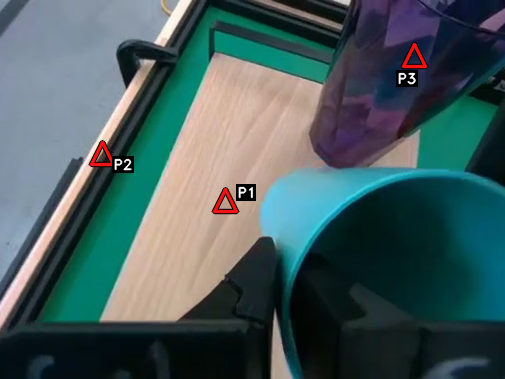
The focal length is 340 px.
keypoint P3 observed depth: 5.9 inches.
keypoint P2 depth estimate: 16.3 inches.
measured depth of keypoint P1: 10.2 inches.
